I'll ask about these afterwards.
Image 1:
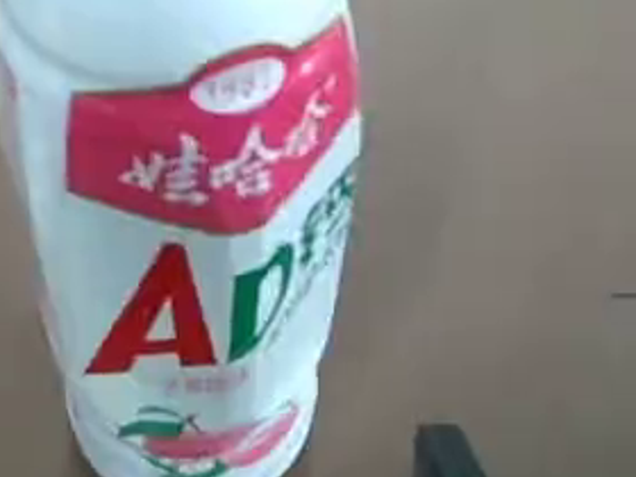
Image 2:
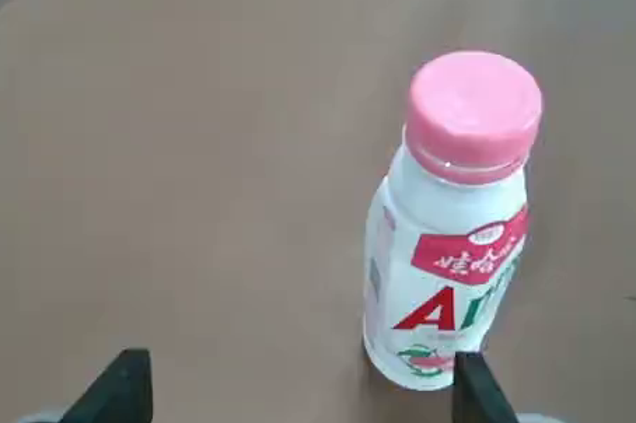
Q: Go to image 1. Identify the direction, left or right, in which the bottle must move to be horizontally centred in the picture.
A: Right.
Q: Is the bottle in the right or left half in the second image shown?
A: Right.
